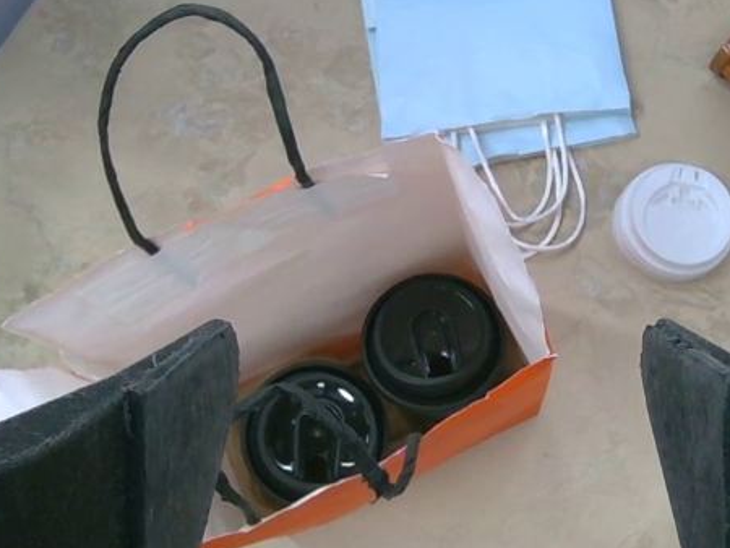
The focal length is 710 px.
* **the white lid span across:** 0.087m.
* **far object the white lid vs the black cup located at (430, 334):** The white lid.
